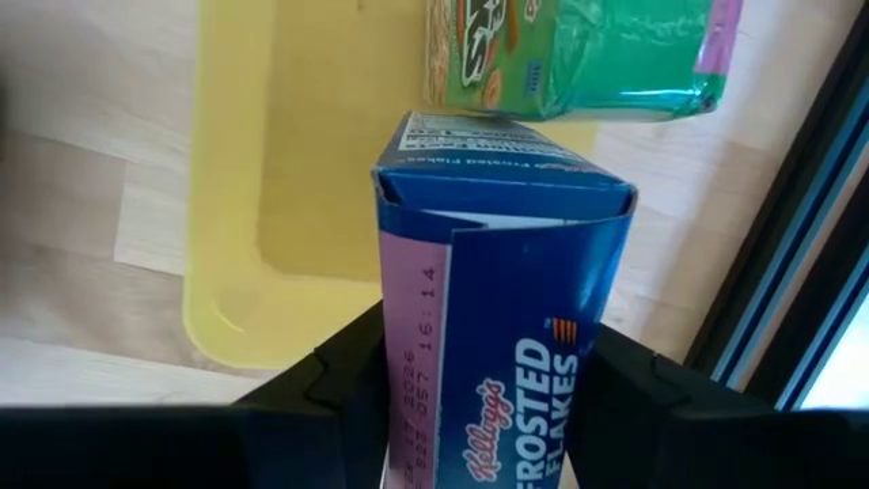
The blue cereal carton located at (503,326) is located 1.6 inches from the end effector's fingertips.
The yellow tray located at (293,204) appears at a camera distance of 8.0 inches.
Depth aside, aligning with the yellow tray located at (293,204) needs a move of 3.0 inches left and 0.0 inches up.
